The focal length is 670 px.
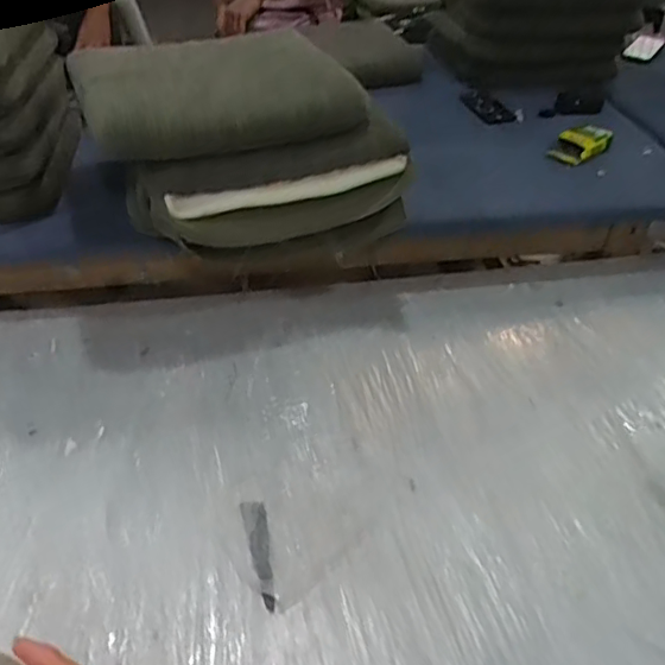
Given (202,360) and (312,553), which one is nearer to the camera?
(312,553)

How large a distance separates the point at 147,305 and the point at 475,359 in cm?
60.7

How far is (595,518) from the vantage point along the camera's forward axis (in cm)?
92.7

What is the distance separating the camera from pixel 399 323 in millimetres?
1247

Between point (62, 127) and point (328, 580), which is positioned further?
point (62, 127)

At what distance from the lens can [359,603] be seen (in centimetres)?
82.8

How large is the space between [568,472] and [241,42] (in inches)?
37.41

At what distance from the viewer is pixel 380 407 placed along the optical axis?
106.9cm

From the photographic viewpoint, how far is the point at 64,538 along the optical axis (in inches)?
34.84

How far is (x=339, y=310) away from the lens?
4.149ft

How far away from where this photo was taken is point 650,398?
43.20 inches

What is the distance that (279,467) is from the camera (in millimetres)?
956

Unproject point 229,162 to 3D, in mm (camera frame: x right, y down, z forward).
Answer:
(-159, -264, 1038)

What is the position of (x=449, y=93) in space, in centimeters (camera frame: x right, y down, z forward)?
(29.8, -61.0, 171.0)

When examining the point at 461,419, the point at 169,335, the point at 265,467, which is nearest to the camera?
the point at 265,467

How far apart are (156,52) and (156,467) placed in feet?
2.326

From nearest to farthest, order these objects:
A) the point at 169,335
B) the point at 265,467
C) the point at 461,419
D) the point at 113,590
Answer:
the point at 113,590
the point at 265,467
the point at 461,419
the point at 169,335

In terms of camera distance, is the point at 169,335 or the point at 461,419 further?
the point at 169,335

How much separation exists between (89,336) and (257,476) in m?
0.448

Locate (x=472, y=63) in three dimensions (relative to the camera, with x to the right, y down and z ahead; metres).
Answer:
(0.352, -0.679, 1.692)

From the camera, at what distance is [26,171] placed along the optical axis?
1.155 m

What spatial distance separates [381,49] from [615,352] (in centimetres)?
108.7

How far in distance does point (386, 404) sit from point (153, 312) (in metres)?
0.473
